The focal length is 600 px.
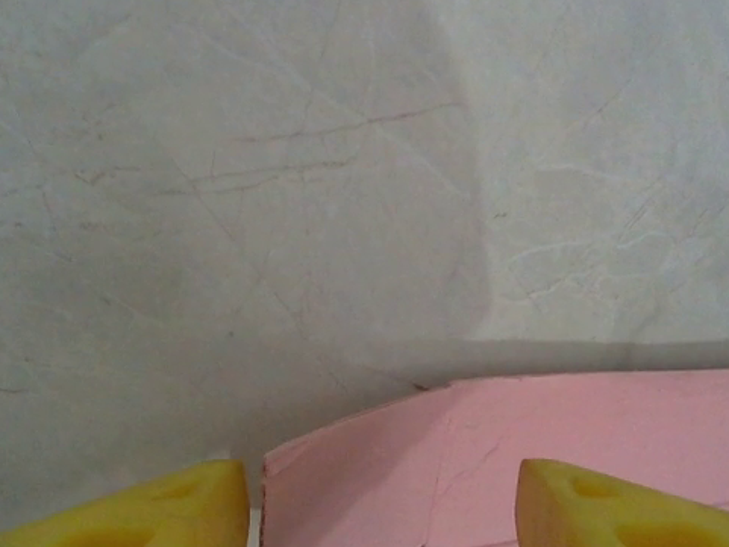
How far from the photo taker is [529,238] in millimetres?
135

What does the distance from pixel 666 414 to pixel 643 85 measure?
0.082 meters

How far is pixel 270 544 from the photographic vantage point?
10.3 cm

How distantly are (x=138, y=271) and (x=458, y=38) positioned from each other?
80 mm

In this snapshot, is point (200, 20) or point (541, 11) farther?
point (541, 11)

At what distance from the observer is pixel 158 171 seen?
10.3 cm

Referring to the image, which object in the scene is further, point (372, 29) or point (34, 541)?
point (372, 29)

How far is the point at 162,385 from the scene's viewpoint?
105mm

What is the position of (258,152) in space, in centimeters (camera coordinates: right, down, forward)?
(-2.0, -2.2, 11.0)

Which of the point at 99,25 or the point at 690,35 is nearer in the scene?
the point at 99,25

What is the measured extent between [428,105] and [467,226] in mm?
27

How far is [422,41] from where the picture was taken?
122 mm

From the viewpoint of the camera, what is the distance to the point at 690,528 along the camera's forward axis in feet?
0.225

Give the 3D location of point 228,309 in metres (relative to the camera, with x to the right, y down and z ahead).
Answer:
(-0.025, 0.007, 0.109)

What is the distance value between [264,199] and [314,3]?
3.9 centimetres

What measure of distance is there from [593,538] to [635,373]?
83mm

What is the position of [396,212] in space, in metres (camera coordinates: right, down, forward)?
(0.007, -0.012, 0.122)

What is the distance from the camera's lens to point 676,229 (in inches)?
6.04

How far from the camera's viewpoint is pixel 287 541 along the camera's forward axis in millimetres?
104

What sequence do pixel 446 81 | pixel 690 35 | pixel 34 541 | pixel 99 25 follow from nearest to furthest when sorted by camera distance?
pixel 34 541
pixel 99 25
pixel 446 81
pixel 690 35

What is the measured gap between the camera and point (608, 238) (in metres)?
0.144

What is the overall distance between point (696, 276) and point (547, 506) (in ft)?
0.351

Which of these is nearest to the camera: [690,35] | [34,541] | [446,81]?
[34,541]
